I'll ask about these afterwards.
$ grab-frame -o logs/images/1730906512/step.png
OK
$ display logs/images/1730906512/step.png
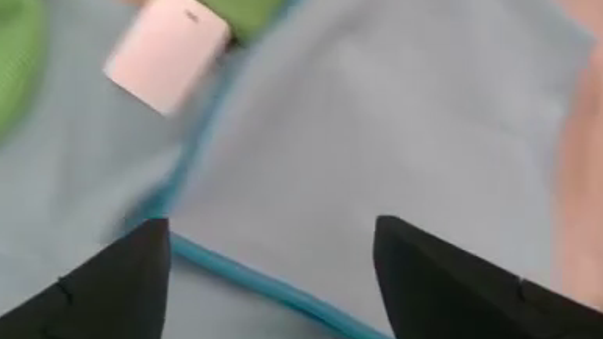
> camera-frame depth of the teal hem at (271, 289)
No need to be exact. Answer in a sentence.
The camera is 20 centimetres from the teal hem at (271, 289).
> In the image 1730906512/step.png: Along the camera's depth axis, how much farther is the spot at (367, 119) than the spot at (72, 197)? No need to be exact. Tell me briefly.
About 6 centimetres.
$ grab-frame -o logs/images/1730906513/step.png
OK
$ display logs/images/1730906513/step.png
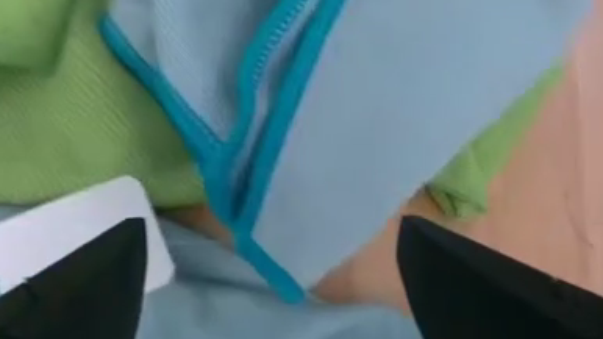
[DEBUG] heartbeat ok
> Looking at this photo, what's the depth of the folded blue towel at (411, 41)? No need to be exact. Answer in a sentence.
I'd say 17 centimetres.
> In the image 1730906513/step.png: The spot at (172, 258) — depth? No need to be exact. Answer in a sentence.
It's 16 centimetres away.
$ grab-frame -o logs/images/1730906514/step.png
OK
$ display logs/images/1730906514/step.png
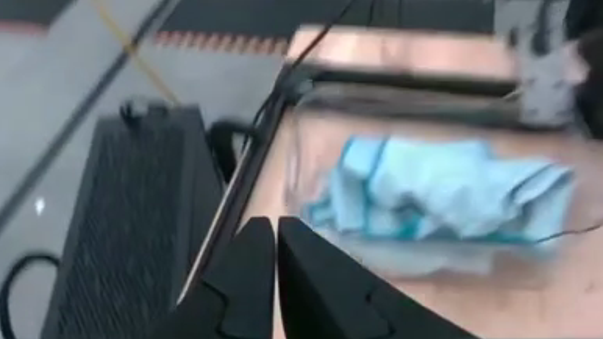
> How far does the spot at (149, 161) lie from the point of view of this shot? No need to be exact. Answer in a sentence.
Its depth is about 94 centimetres.
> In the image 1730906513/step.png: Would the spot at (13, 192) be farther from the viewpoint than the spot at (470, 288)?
yes
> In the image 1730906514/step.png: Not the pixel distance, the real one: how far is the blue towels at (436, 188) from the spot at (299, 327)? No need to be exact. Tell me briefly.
Close to 40 centimetres.
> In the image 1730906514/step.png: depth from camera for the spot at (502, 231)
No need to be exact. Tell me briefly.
Around 46 centimetres.
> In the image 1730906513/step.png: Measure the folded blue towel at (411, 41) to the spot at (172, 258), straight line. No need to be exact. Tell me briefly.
Close to 11 centimetres.
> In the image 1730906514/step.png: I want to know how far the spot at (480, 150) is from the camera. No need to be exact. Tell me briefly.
51 centimetres or so.
